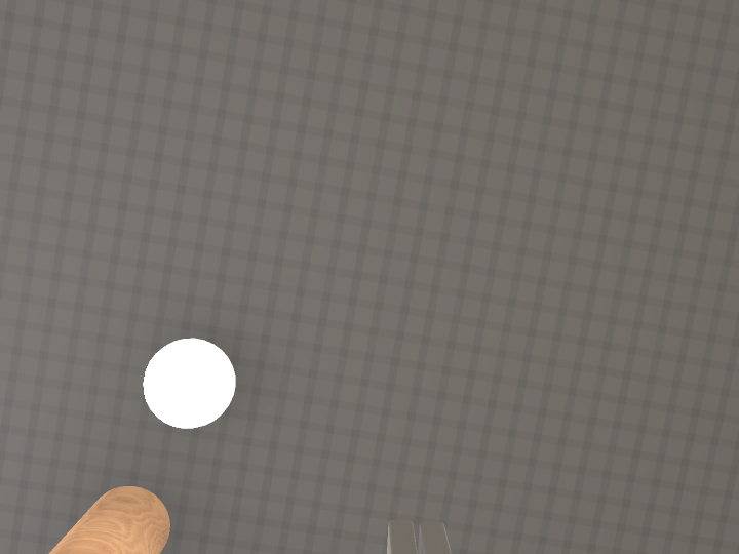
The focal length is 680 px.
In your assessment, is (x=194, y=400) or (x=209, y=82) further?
(x=209, y=82)

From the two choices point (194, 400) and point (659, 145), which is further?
point (659, 145)

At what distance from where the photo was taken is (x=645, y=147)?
0.230 meters

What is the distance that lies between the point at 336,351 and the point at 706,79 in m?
0.156

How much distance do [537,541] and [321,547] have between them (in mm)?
76

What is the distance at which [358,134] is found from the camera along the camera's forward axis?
22.6 cm

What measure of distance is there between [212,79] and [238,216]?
0.150 feet

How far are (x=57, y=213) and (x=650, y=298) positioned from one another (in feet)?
0.663

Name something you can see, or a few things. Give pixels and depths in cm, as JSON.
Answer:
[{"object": "ball", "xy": [189, 383], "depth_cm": 20.1}]

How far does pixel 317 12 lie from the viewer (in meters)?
0.222

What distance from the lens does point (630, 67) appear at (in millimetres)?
228

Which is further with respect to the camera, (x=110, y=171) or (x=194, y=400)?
(x=110, y=171)

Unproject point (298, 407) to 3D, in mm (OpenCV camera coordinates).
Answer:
(-24, 45, 231)

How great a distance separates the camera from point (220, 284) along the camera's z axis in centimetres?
22.7

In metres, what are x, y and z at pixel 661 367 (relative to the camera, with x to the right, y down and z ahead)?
(0.102, 0.032, 0.235)

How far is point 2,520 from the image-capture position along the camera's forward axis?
0.750 feet

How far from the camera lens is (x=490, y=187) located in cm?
22.9

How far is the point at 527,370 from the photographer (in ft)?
0.765
